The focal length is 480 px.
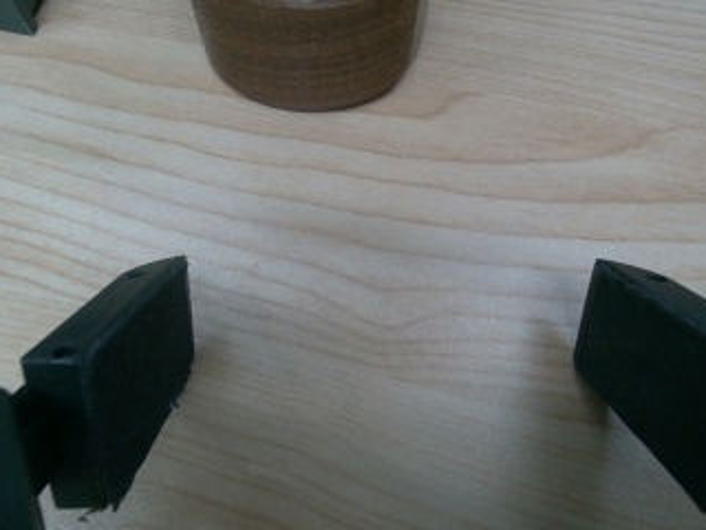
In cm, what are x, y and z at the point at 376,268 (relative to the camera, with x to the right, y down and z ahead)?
(0.5, 0.1, 11.2)

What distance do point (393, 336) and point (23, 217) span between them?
9.6 cm

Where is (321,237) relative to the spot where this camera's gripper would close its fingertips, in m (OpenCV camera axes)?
(-0.013, -0.013, 0.003)

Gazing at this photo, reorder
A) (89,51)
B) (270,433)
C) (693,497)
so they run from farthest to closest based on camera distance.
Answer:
(89,51) > (270,433) > (693,497)

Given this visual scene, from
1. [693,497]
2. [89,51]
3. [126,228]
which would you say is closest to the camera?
[693,497]

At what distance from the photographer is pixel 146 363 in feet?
0.235

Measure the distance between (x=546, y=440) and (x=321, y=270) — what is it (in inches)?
2.31

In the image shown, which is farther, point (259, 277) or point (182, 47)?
point (182, 47)

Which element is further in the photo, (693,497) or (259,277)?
(259,277)

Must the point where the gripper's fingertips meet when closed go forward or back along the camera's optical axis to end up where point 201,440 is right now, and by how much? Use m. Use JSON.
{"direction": "back", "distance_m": 0.019}

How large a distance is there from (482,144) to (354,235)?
0.147ft

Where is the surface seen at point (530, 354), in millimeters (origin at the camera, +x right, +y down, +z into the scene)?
(38, 19, 104)

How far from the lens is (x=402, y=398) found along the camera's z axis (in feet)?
0.323

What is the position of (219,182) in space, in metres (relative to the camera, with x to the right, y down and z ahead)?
(-0.035, -0.021, 0.123)

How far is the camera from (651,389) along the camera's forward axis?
0.073m

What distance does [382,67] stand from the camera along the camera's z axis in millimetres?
128

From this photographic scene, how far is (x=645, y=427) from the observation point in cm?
7.5

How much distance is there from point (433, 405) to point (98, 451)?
6.2 cm

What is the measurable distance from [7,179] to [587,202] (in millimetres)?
150

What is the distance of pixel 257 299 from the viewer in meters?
0.108

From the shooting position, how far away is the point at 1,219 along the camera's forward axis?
0.381 ft

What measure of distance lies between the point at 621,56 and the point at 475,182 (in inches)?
2.72

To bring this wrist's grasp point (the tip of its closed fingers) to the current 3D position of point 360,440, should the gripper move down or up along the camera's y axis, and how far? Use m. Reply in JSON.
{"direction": "down", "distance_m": 0.028}

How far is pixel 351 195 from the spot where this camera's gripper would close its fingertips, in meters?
0.026

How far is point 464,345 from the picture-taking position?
104mm

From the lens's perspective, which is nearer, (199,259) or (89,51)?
(199,259)

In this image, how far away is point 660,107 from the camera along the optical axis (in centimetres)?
13.8
